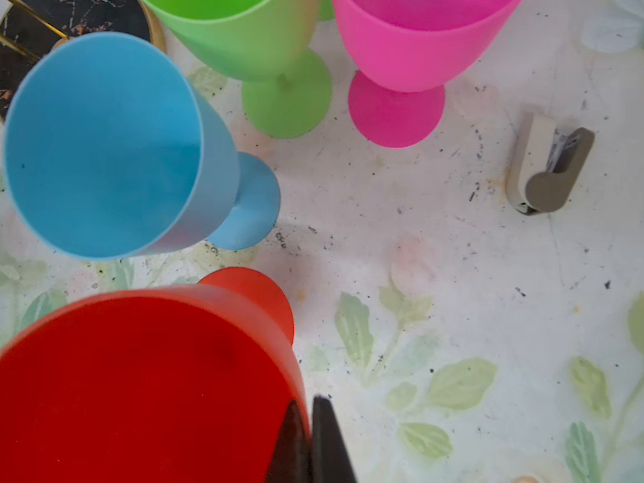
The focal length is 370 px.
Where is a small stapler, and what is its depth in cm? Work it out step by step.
Position in the image: (549, 154)
Endpoints: (533, 213), (558, 132)
Apparent span = sqrt((558 - 533)**2 + (213 - 132)**2) = 85 px
Actual span ~ 5.8 cm
Depth = focal length * actual span / apparent span = 370 * 5.8 / 85 = 25.2 cm
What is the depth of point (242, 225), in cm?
30.1
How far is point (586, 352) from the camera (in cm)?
26.4
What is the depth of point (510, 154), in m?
0.282
